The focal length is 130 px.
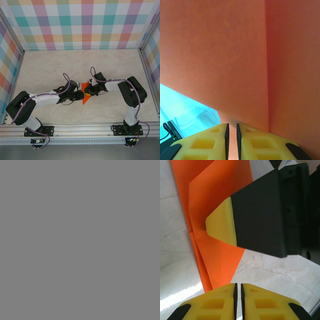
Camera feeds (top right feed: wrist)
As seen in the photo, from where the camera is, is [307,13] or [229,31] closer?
[307,13]

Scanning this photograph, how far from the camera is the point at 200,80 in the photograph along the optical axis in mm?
76

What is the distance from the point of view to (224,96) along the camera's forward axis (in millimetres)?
78

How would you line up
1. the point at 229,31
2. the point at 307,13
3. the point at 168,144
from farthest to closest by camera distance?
the point at 168,144 → the point at 229,31 → the point at 307,13

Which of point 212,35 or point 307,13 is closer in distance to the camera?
point 307,13

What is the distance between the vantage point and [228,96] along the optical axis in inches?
3.04

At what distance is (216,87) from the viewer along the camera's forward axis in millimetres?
76

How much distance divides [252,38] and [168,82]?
2.19 inches

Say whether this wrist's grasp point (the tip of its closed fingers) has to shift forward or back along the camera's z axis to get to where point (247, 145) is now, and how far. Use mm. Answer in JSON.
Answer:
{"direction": "back", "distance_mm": 31}

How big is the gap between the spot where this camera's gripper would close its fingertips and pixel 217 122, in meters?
0.041

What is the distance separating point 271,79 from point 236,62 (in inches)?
0.77

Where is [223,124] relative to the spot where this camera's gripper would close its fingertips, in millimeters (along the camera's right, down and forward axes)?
(-6, -6, -8)

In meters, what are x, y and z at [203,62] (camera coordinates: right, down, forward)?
(-0.020, -0.010, 0.071)

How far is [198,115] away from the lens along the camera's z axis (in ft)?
0.547

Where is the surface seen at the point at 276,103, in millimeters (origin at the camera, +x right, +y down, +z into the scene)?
(18, 12, 65)

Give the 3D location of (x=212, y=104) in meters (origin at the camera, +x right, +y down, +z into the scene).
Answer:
(-0.017, 0.015, 0.081)

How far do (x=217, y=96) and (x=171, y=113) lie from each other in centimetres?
33.7

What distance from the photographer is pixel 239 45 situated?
6.4cm

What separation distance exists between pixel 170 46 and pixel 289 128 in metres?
0.074

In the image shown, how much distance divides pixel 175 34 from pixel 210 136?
5.7cm

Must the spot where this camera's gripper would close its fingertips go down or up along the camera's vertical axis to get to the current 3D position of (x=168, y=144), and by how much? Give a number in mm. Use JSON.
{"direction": "down", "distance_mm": 168}

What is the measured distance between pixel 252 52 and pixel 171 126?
1.605 feet

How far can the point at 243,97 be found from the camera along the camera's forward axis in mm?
75

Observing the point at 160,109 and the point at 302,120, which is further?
the point at 160,109

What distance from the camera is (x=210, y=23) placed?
0.203 ft

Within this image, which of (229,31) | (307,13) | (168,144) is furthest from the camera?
(168,144)

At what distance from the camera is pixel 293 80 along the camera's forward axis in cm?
5.4
